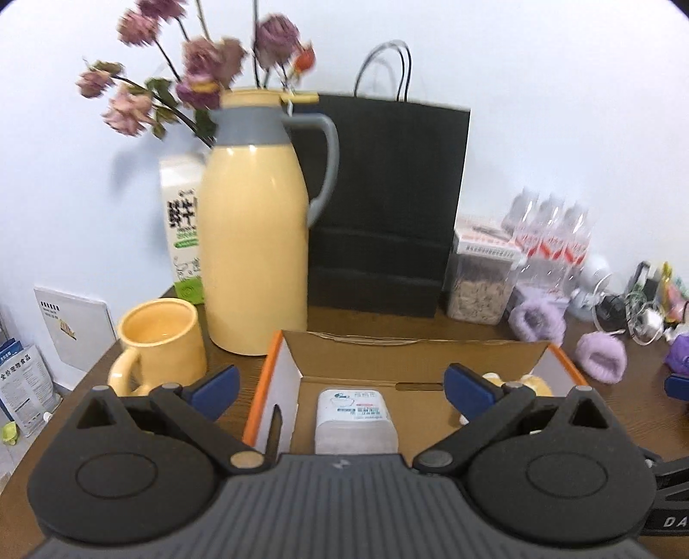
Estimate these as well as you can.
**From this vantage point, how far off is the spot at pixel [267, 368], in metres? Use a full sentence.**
The distance between the lens and the spot at pixel [267, 368] is 0.271 m.

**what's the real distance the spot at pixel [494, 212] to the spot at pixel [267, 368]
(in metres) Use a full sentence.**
The direct distance between the spot at pixel [494, 212] and the spot at pixel [267, 368] works out to 0.488 m.

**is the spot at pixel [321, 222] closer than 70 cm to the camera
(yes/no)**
yes

